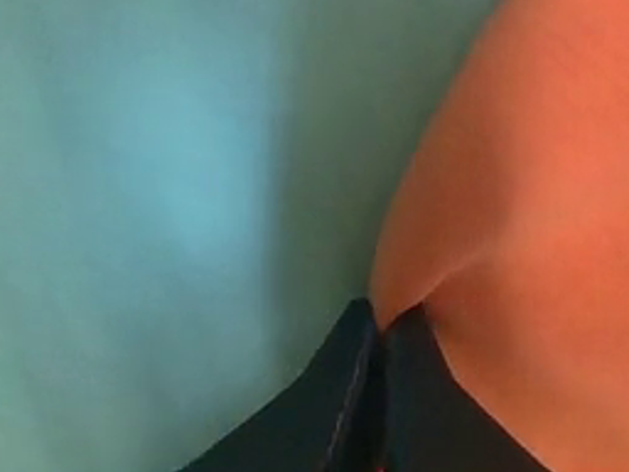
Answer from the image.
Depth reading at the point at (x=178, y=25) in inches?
Around 5.6 inches

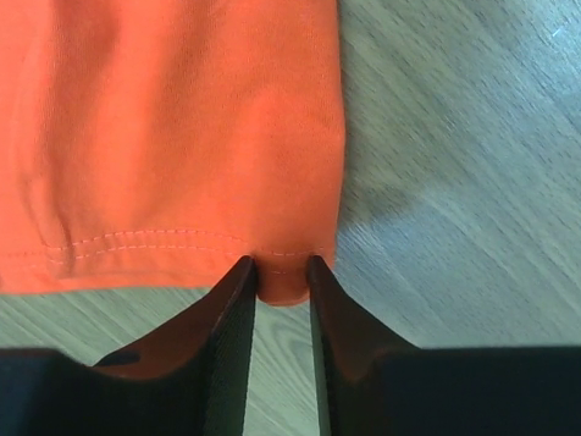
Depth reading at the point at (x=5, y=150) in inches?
Around 6.6 inches

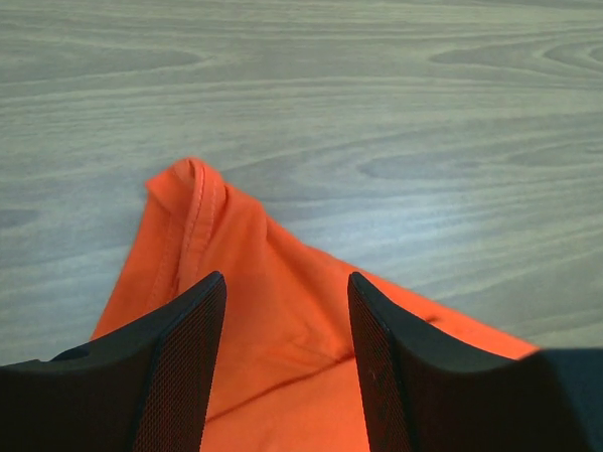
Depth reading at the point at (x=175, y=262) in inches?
Around 7.9 inches

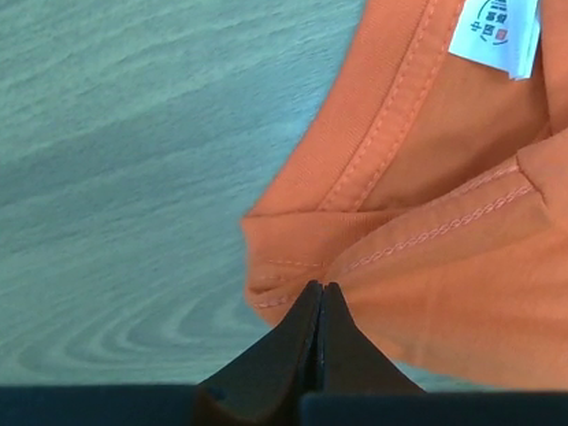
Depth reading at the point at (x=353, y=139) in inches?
Around 6.7 inches

